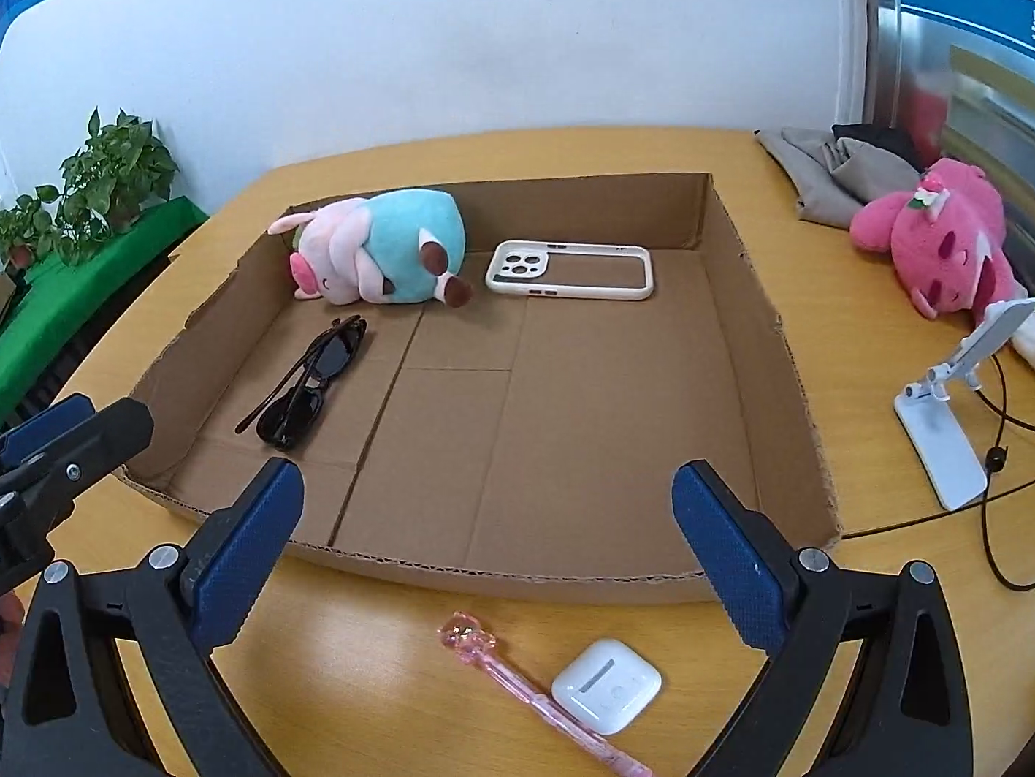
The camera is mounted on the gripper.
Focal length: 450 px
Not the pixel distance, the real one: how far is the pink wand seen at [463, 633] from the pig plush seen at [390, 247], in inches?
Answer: 11.1 inches
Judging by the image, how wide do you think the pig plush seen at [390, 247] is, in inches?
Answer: 3.5 inches
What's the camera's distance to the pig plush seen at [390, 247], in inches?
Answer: 13.9 inches
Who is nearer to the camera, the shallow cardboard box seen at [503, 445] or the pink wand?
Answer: the pink wand
